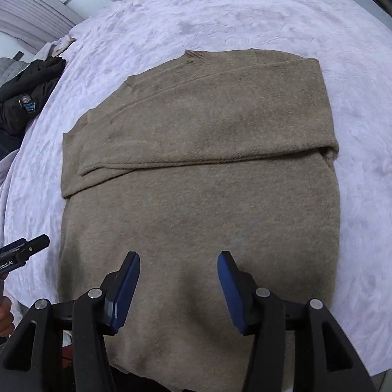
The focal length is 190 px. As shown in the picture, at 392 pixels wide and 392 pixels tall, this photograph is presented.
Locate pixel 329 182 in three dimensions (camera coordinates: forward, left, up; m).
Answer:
(0.146, -0.125, 0.014)

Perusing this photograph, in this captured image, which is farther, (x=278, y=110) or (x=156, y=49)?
(x=156, y=49)

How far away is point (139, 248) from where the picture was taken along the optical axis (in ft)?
0.675

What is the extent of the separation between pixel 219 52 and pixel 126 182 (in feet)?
0.815

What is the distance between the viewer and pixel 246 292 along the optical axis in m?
0.077

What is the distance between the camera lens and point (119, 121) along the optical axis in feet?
0.933

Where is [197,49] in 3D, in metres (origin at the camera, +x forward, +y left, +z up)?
(0.258, -0.009, 0.253)

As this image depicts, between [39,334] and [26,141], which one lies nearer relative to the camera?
[39,334]

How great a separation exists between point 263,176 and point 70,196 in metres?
0.320

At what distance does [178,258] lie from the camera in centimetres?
18.6

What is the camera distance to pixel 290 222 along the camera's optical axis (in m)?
0.155

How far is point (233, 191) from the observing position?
18.4 centimetres

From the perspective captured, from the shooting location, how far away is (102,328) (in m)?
0.057

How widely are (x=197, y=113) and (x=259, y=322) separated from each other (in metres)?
0.227

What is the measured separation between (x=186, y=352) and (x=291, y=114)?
278mm

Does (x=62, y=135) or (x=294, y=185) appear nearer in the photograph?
(x=294, y=185)

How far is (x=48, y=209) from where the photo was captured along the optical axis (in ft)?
1.081
